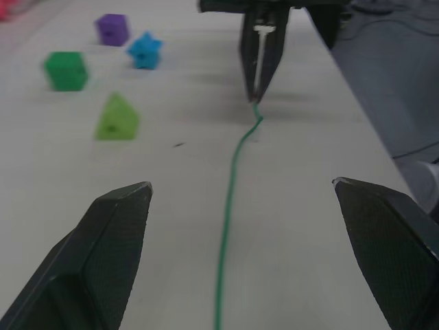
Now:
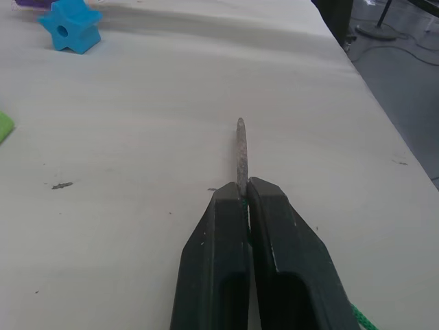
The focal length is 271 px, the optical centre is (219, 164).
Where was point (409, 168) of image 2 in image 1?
[359, 124]
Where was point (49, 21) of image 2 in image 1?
[134, 52]
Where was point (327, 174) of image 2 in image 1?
[312, 130]
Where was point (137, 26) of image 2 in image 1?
[179, 44]
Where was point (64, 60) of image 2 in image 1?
[144, 75]
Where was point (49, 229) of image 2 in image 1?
[180, 163]
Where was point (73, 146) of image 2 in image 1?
[174, 126]
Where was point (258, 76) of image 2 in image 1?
hidden
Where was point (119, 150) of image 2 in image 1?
[199, 126]
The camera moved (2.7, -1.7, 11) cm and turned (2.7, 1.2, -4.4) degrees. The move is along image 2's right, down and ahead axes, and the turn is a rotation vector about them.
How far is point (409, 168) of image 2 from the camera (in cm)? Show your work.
In image 1: (359, 124)
Lens distortion: small
Corrected for the turn = (359, 124) rotated by (-2.7, -1.2, 4.4) degrees = (353, 148)
Shift in x = 353 − 409 = -56 px
Pixels from centre = 353 − 219 = 134 px
Depth = (focal length × move right − pixels from centre × move ahead) / shift = (271 × 2.7 − 134 × 11) / (-56) = (731.7 − 1474) / (-56) = -742.3 / (-56) = 13.3 cm
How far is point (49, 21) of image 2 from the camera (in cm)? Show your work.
In image 1: (134, 52)
Lens distortion: small
Corrected for the turn = (134, 52) rotated by (-2.7, -1.2, 4.4) degrees = (138, 60)
Shift in x = 138 − 49 = 89 px
Pixels from centre = 138 − 219 = -81 px
Depth = (focal length × move right − pixels from centre × move ahead) / shift = (271 × 2.7 − (-81) × 11) / 89 = (731.7 − (-891)) / 89 = 1622.7 / 89 = 18.2 cm
